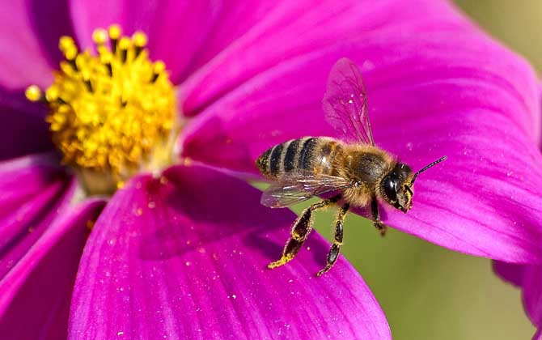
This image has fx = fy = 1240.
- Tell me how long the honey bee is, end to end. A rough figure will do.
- 14 millimetres
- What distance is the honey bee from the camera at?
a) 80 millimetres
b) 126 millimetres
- a) 80 millimetres
